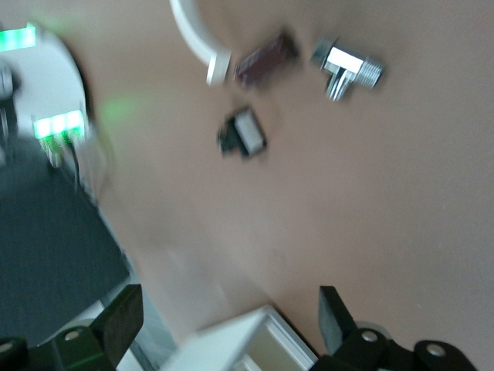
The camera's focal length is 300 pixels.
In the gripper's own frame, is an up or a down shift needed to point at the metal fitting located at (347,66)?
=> Go up.
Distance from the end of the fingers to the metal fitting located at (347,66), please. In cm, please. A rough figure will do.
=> Around 20 cm, I'd say.
